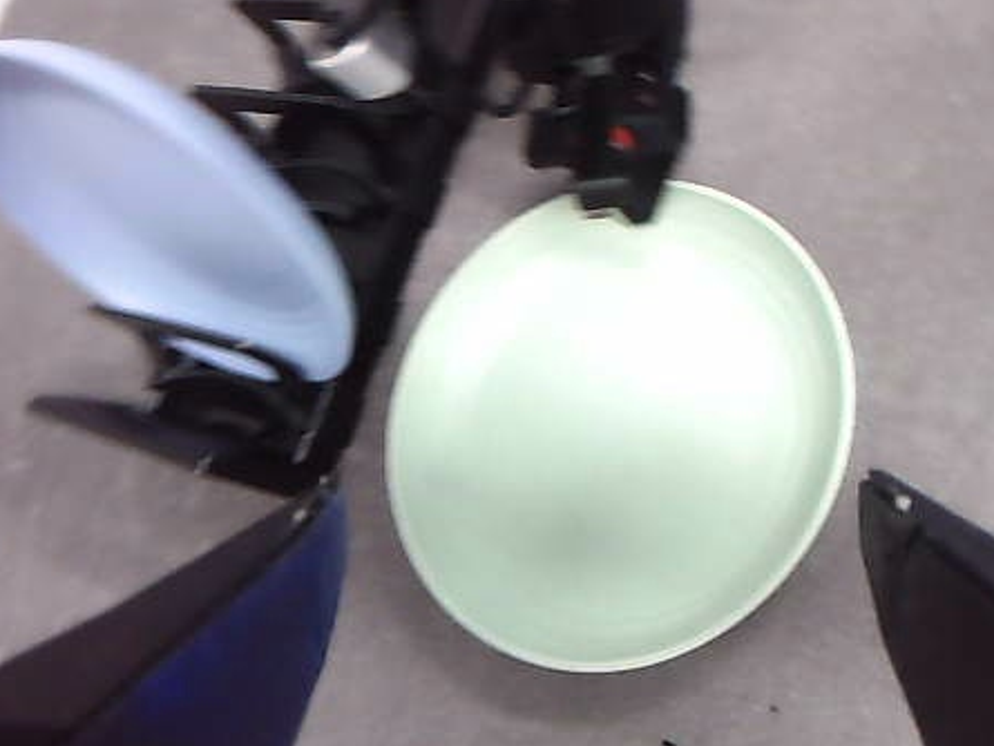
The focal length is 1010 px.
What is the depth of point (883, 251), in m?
0.405
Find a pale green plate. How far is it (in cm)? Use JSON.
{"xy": [624, 405], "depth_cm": 42.6}
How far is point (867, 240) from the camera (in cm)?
40.9
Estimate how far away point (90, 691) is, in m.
0.081
